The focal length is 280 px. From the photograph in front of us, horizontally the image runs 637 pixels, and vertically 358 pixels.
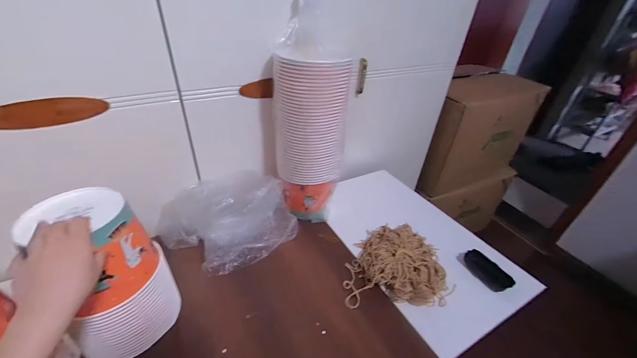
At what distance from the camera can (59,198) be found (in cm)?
43.9

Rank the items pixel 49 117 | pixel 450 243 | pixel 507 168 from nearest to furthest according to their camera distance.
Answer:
pixel 49 117 < pixel 450 243 < pixel 507 168

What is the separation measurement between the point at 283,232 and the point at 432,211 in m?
0.51

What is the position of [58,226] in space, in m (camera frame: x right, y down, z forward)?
(-0.317, 0.057, 0.340)

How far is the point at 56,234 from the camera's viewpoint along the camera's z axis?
0.33 m

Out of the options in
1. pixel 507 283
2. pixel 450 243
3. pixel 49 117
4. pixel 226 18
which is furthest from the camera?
pixel 450 243

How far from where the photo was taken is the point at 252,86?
680 millimetres

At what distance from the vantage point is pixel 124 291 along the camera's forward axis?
17.00 inches

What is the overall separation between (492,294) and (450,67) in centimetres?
75.9

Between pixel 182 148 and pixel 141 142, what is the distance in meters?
0.11

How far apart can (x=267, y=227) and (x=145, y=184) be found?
430mm

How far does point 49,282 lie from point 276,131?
493 mm

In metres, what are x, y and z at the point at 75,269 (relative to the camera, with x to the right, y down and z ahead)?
(-0.275, 0.103, 0.315)

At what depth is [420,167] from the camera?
132.4 cm

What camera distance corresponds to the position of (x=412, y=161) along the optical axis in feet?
4.45

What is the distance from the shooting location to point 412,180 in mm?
1404

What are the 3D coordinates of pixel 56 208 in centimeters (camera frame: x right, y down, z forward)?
(-39.8, 4.5, 42.3)

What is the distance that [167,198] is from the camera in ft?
2.89

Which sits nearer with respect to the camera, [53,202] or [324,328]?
[53,202]

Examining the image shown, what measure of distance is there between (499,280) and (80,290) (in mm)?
781

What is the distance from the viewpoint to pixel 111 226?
1.303 ft

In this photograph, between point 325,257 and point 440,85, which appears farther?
point 440,85

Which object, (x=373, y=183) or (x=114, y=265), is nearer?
(x=114, y=265)
